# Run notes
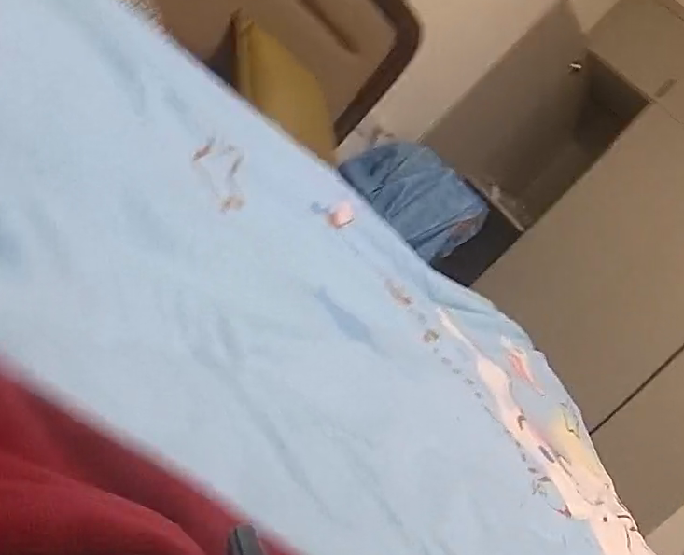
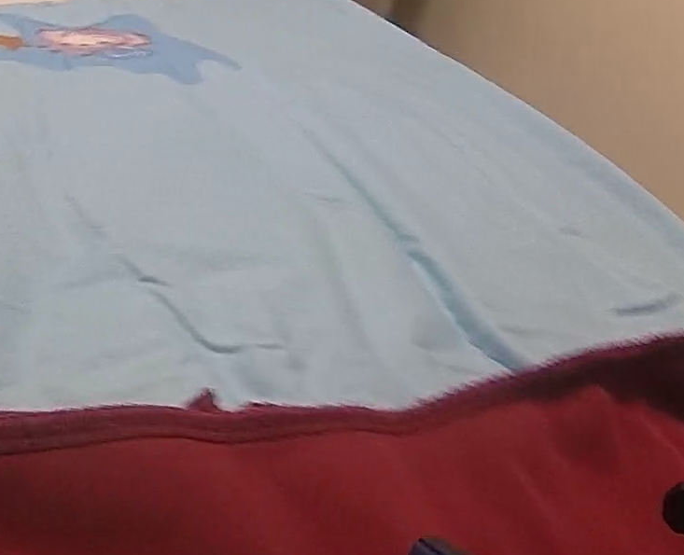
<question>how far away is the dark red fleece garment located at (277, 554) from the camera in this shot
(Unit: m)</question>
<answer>0.18</answer>
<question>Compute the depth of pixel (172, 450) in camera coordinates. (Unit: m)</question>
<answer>0.19</answer>
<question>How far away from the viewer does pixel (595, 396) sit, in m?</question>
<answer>0.30</answer>
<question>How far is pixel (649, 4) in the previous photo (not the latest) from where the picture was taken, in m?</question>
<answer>3.05</answer>
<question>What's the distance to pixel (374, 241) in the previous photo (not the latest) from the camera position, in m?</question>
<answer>1.09</answer>
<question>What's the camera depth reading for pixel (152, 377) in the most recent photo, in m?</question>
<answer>0.25</answer>
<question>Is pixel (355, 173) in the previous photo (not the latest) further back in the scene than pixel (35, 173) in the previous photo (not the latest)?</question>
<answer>Yes.</answer>
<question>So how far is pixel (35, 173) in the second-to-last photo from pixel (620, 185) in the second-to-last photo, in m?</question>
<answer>3.02</answer>
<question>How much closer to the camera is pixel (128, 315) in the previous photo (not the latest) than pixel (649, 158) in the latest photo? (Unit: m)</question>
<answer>1.52</answer>
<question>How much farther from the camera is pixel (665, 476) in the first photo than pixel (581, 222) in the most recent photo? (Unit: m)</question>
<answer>1.99</answer>
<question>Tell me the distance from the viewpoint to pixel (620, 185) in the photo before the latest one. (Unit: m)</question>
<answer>2.93</answer>
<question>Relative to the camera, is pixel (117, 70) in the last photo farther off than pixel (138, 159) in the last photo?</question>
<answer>Yes.</answer>
